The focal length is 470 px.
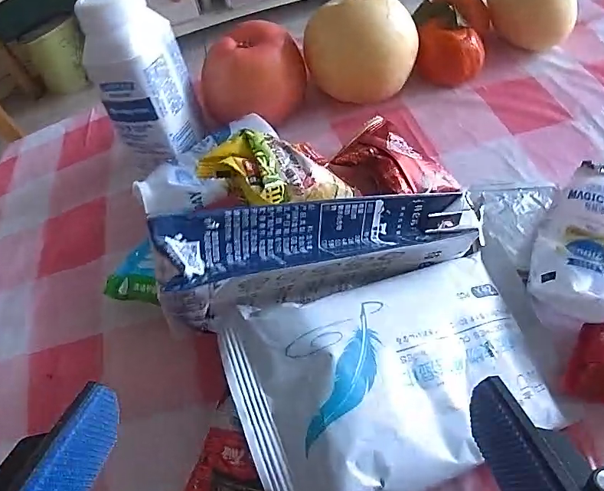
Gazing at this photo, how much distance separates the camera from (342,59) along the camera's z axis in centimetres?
29.3

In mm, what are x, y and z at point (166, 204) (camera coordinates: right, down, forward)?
(-78, -24, 264)

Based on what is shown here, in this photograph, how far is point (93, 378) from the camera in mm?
236

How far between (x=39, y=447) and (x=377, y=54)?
28.7 cm

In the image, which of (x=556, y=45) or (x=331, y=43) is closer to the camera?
(x=331, y=43)

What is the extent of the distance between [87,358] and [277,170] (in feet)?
0.493

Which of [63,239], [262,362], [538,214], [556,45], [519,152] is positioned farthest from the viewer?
[556,45]

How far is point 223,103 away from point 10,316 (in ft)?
0.676

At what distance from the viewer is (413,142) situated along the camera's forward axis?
0.300 meters

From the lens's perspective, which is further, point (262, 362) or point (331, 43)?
point (331, 43)

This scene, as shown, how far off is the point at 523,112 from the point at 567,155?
4.9 centimetres

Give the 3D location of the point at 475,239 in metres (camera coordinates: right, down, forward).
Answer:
(0.081, -0.003, 0.209)

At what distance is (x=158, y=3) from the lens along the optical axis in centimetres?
117.7

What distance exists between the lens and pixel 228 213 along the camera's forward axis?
0.170 m

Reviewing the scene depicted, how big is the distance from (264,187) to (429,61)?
0.177m

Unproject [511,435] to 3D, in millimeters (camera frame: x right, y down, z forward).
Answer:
(45, 40, 88)

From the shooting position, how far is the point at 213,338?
23.9 cm

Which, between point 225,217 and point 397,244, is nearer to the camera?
point 225,217

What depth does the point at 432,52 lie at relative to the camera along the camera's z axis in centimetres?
30.9

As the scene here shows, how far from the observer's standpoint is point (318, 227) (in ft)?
0.597

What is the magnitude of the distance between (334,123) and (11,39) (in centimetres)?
139.5

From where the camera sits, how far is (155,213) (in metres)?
0.263

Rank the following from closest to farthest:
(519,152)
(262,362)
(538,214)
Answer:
1. (262,362)
2. (538,214)
3. (519,152)
